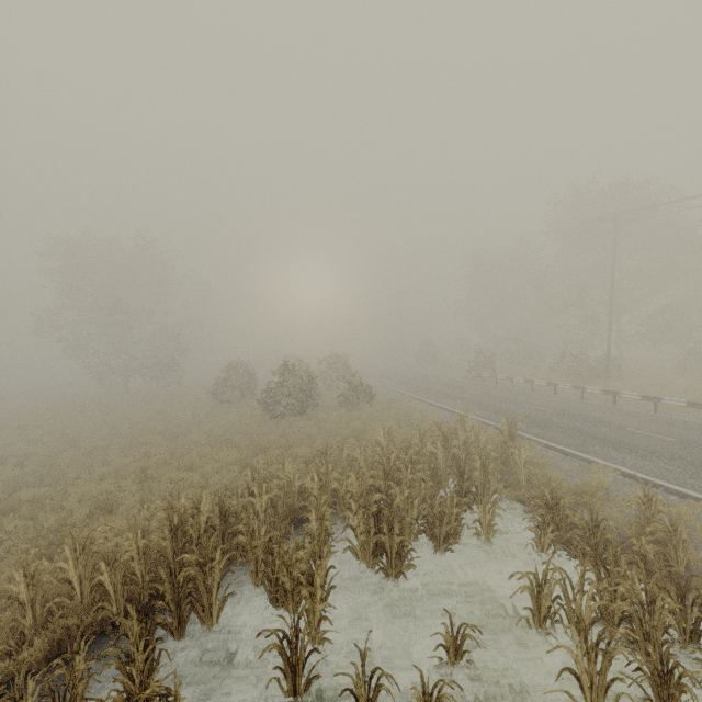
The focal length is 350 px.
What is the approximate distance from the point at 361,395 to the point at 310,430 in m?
6.72

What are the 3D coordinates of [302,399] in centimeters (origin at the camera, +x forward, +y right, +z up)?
(2130, -296, -296)

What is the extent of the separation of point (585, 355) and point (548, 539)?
23.4 m

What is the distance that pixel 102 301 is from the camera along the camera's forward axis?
33.7 meters

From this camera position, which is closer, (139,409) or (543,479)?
(543,479)

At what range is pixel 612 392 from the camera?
1916cm

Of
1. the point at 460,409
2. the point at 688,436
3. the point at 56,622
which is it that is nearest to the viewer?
the point at 56,622

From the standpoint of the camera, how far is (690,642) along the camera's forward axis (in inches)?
215

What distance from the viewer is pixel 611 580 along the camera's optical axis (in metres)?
5.83

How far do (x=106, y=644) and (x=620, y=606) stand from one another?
894cm

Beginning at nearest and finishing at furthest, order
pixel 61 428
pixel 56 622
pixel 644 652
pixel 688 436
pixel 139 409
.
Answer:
pixel 644 652 → pixel 56 622 → pixel 688 436 → pixel 61 428 → pixel 139 409

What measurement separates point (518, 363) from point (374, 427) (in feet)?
83.9

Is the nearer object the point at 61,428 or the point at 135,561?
the point at 135,561

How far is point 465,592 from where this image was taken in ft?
24.5

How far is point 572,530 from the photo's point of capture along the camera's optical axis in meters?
7.75

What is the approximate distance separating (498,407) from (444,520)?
13.4 m

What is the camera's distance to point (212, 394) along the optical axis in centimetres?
2925

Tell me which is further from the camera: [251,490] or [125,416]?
[125,416]

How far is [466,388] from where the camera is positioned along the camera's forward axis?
87.6 feet

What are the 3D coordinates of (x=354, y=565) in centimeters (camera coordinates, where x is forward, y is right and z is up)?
(833, 9, -509)

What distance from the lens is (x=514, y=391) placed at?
81.3 ft
